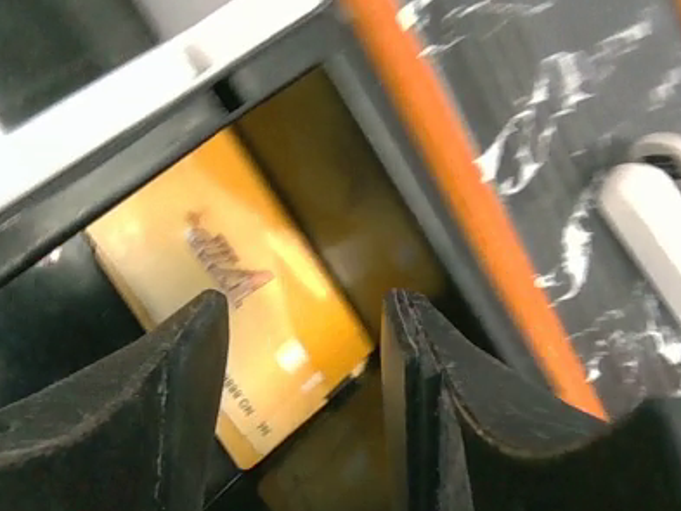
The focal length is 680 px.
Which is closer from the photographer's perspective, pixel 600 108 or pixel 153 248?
pixel 153 248

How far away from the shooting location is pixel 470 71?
0.890 feet

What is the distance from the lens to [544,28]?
290mm

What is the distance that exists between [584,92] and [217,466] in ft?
0.72

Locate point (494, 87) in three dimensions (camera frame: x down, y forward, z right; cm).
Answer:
(-6.9, 27.7, 6.3)

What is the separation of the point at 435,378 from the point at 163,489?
42mm

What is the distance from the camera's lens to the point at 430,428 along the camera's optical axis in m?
0.10

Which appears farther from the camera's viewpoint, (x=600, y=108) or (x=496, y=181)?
(x=600, y=108)

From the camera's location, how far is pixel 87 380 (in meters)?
0.09

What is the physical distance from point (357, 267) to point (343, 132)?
56mm

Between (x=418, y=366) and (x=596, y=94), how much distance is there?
0.795 ft

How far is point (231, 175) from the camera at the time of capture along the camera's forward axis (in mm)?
209

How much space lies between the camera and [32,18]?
0.19 m

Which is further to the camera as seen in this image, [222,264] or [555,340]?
[555,340]

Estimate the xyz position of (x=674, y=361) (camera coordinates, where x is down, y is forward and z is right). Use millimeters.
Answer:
(52, 334, 164)

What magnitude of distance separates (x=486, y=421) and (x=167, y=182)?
0.480ft

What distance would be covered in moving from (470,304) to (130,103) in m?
0.10

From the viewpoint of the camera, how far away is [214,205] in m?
0.21

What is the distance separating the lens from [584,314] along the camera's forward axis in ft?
1.00

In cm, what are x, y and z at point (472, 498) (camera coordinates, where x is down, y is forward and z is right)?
(2.6, 7.3, 1.4)

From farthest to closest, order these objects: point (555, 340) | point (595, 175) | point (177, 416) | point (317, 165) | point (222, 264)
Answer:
point (595, 175)
point (555, 340)
point (222, 264)
point (317, 165)
point (177, 416)

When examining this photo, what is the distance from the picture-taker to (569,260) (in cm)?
29.9

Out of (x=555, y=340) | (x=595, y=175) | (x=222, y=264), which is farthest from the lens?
(x=595, y=175)
